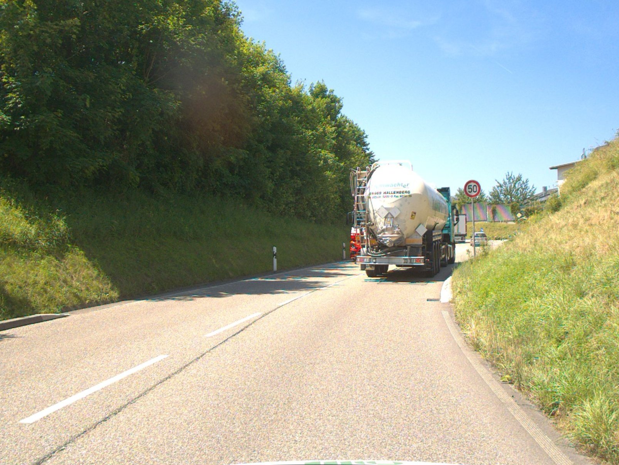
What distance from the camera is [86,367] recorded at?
730 centimetres

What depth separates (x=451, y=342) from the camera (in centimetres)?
908

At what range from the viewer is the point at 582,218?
13.1 m

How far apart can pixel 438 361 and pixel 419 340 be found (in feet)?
5.10

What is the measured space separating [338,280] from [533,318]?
14.1 metres

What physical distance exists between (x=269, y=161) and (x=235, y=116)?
10.8 meters

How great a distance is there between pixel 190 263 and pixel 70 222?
5452 millimetres

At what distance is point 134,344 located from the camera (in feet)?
28.8

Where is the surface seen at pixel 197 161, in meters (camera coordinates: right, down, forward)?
(-4.77, -2.88, 26.83)

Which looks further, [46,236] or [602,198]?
[46,236]

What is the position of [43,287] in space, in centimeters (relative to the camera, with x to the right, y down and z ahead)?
(-567, 112, 1341)

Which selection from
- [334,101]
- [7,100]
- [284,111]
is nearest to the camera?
[7,100]

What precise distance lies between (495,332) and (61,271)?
1081 centimetres

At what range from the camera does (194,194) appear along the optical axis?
29.4 meters

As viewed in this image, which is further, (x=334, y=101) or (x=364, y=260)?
(x=334, y=101)

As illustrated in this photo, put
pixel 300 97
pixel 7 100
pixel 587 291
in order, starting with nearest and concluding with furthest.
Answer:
pixel 587 291, pixel 7 100, pixel 300 97

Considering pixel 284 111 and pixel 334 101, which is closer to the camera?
pixel 284 111

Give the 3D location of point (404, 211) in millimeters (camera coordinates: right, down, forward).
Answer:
(3106, -652, 20275)

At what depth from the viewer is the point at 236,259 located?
25814mm

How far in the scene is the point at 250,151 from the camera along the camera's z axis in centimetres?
3465

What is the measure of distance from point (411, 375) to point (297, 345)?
2219mm

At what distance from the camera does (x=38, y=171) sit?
17492mm

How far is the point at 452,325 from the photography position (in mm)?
10840
